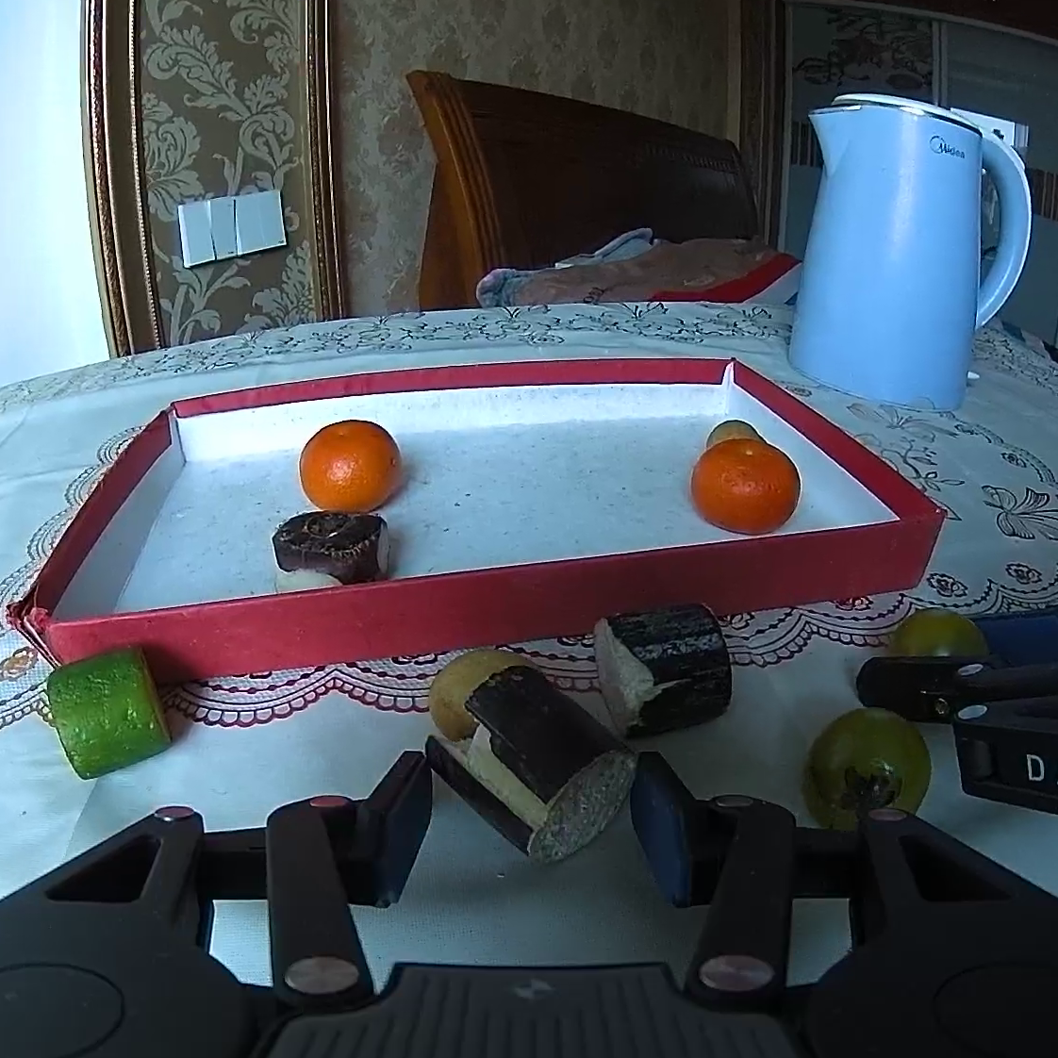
Q: In the real world, how wide is the dark sugarcane chunk at pixel (661,662)? Measure in cm. Roughly is fine.
A: 3 cm
Q: the depth at the shallow red cardboard tray at pixel (436,611)? Measure in cm. Roughly is fine.
A: 20 cm
Q: Out of the orange at pixel (352,462) and the light blue kettle, which is closer in?
A: the orange
